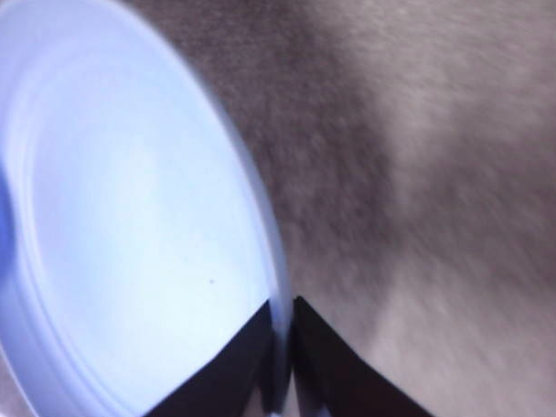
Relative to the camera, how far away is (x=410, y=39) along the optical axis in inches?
4.87

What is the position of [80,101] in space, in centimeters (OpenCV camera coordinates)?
(-7.5, -4.1, 16.0)

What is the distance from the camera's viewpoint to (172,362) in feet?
0.531

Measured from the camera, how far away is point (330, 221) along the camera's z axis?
144 millimetres

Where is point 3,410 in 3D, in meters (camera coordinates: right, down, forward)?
(-0.182, 0.133, 0.274)

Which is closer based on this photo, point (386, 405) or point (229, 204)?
point (386, 405)

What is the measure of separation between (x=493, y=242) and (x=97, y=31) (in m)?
0.144

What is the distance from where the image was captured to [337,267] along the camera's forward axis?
0.145m

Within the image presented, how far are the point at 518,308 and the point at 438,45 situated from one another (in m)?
0.080

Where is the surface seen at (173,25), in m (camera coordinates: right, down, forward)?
(-0.041, -0.072, 0.165)

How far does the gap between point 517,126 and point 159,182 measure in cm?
11.5

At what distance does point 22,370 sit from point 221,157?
0.535ft

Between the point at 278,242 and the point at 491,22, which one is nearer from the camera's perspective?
the point at 491,22

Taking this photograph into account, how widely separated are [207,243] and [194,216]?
0.42 inches

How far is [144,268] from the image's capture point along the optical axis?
0.163 meters

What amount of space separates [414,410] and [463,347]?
7.0cm

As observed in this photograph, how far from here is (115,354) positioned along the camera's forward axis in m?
0.182

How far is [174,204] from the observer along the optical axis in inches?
5.85

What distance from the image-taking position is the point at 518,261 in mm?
118

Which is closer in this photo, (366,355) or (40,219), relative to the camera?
(366,355)

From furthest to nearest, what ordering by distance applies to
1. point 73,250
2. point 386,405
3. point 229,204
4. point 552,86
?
point 73,250 > point 229,204 > point 552,86 > point 386,405

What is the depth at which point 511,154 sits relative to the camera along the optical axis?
4.53 inches

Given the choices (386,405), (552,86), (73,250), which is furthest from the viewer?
(73,250)
